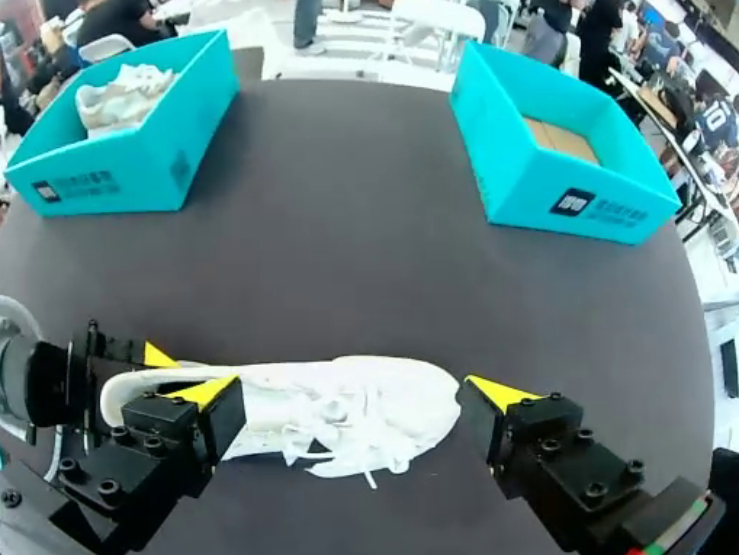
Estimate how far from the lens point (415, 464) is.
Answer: approximately 25.5 cm
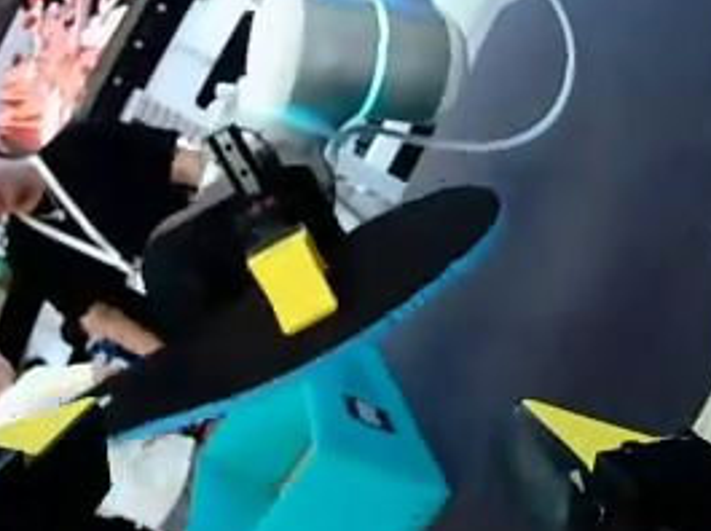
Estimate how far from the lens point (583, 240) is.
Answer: approximately 49.1 cm
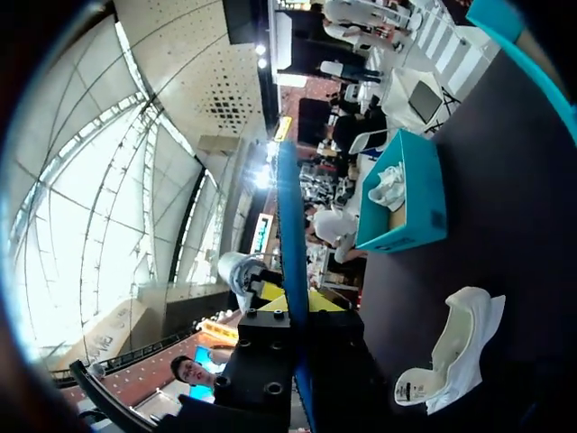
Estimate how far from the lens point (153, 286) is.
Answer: approximately 391.2 cm
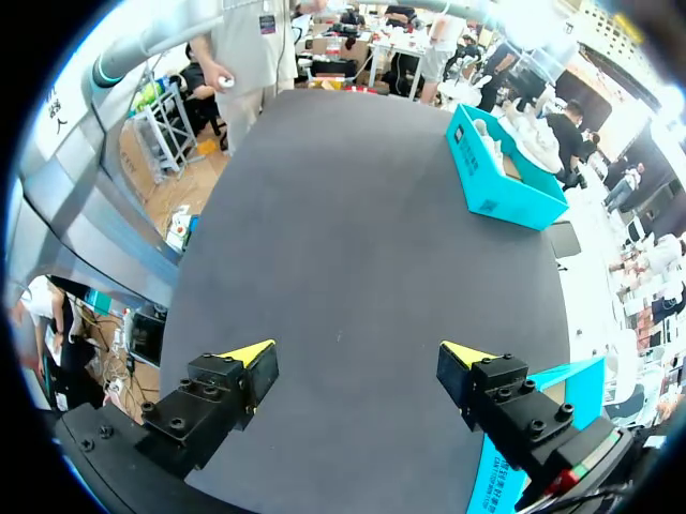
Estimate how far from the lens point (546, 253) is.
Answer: approximately 50.0 cm
